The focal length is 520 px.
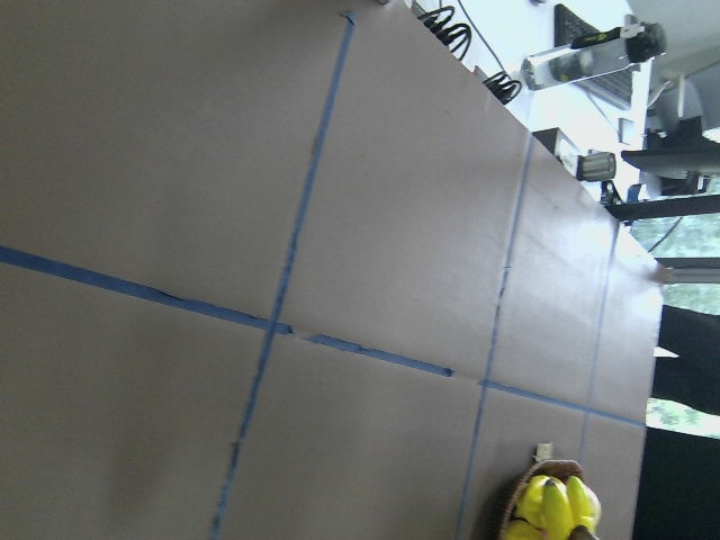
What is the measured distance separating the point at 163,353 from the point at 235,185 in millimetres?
154

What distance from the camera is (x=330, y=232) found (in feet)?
1.760

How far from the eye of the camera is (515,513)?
0.762 meters

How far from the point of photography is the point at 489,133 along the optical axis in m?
0.753

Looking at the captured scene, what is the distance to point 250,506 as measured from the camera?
1.548 ft

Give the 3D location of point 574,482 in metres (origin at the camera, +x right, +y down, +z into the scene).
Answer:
(0.329, 0.322, 0.804)

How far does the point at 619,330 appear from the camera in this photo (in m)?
1.147

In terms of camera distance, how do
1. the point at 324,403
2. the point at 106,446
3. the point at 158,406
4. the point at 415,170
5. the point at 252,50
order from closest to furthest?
the point at 106,446, the point at 158,406, the point at 252,50, the point at 324,403, the point at 415,170

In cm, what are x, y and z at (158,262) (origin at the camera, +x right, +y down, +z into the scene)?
(-15.8, -0.8, 40.9)

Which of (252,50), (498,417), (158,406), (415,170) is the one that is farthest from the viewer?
(498,417)

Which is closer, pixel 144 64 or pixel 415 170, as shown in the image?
pixel 144 64

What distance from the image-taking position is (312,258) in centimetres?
52.0

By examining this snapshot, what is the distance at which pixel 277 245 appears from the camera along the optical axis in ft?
1.605

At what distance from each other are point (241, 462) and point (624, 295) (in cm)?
99.5

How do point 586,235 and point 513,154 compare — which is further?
point 586,235

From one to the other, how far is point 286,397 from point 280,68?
31.1cm

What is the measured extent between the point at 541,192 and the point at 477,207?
201mm

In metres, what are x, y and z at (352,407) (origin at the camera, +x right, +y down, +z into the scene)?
(-0.008, 0.145, 0.562)

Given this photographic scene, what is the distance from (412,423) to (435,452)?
0.224 feet

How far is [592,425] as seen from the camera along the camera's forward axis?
104.5 centimetres

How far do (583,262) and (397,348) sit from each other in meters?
0.553

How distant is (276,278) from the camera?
0.489 metres

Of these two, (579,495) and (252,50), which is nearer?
(252,50)
